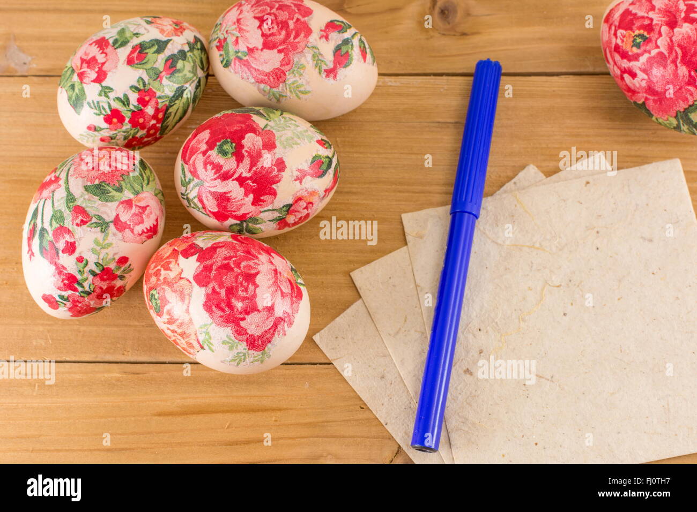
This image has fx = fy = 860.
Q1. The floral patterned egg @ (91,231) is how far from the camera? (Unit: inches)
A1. 10.8

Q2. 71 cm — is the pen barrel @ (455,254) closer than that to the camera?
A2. yes

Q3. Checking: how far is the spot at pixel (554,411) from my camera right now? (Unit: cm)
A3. 30.0

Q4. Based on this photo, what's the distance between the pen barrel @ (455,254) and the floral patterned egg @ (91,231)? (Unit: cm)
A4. 12.2

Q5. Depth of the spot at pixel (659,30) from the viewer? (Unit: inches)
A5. 11.2

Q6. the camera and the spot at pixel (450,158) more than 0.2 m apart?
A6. yes

